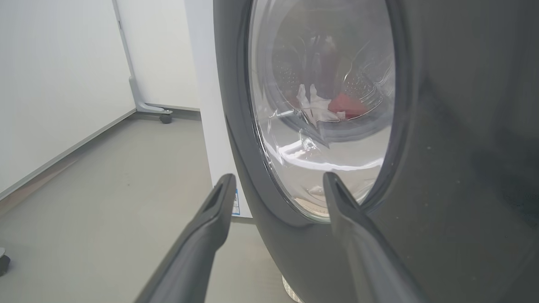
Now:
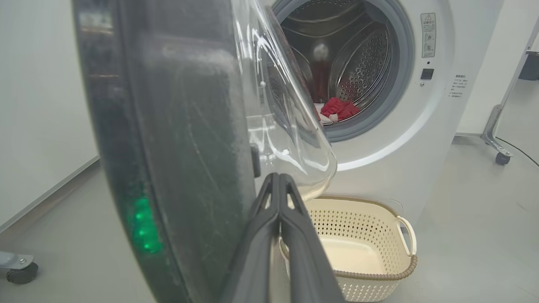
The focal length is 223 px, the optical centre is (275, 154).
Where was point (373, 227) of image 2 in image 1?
hidden
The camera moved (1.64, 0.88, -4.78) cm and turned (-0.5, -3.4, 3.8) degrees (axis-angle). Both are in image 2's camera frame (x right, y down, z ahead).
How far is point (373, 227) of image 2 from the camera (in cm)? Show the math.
Match in image 1: hidden, so can't triangulate
Depth by eye ≈ 59.9 cm
